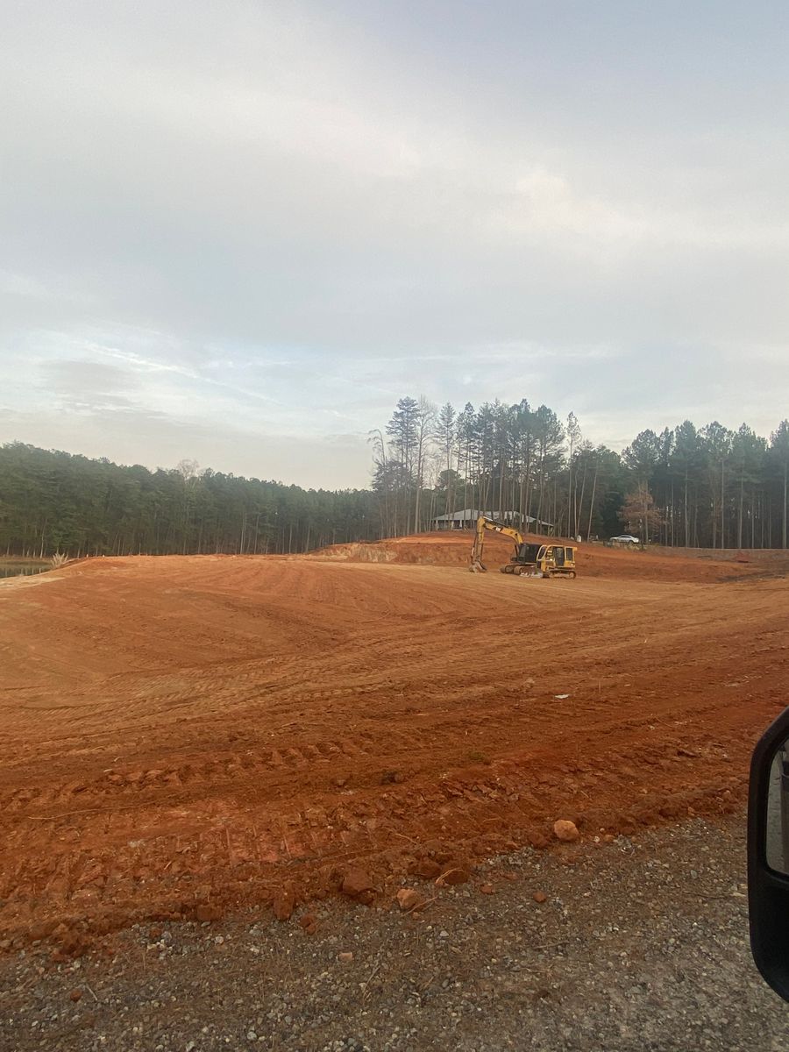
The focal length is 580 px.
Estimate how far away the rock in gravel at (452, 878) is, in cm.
339.6
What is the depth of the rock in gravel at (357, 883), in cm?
331.4
